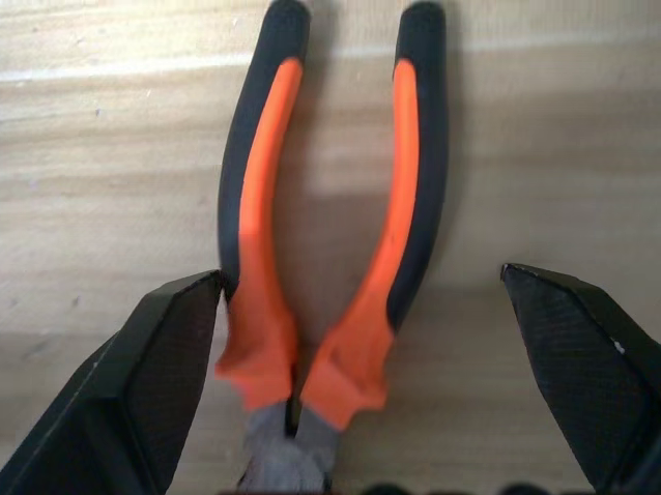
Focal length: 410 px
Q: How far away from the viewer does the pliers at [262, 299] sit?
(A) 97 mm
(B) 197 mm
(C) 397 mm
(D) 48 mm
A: A
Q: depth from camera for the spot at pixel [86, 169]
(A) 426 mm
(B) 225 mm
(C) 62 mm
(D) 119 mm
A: D
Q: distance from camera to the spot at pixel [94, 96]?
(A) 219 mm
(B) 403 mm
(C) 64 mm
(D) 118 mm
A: D
